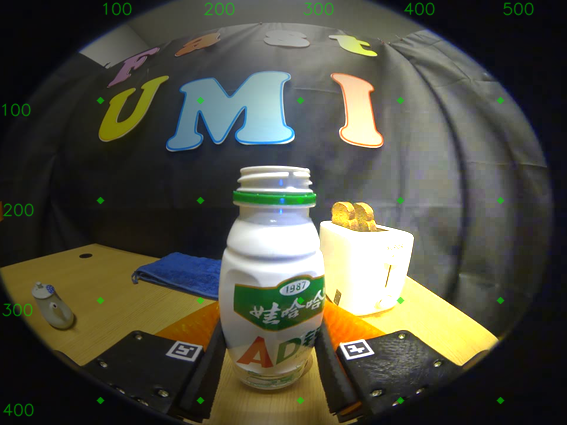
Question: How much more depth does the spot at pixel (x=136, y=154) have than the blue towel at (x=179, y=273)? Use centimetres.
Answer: Around 7.4 cm.

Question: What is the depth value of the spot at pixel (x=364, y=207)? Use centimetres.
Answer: Around 32.8 cm.

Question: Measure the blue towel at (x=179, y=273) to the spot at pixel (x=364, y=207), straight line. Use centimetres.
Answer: Around 42.0 cm.

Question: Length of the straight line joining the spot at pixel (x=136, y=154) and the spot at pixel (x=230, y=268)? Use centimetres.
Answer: Around 61.2 cm.

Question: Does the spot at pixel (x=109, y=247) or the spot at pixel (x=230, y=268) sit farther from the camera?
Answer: The spot at pixel (x=109, y=247).

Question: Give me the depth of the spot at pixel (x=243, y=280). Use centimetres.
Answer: Around 7.2 cm.

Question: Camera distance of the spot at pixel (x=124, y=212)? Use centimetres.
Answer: Around 46.2 cm.

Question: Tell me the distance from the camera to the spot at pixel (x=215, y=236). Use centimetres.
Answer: Around 48.1 cm.

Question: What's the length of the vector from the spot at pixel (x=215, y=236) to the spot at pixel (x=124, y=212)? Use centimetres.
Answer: Around 34.9 cm.

